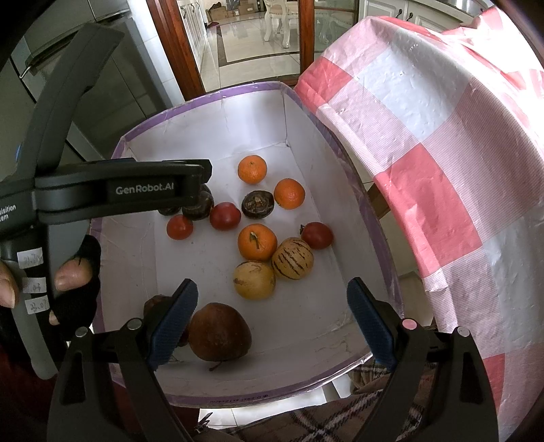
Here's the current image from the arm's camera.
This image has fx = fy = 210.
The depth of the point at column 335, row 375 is 3.9 inches.
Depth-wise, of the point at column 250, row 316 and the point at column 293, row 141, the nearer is the point at column 250, row 316.
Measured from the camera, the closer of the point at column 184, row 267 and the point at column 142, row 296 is the point at column 142, row 296.
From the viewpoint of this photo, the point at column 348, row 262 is 8.1 inches away.
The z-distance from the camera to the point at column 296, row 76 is 48.8 inches.
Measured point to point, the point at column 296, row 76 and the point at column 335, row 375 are 64.7 inches apart.
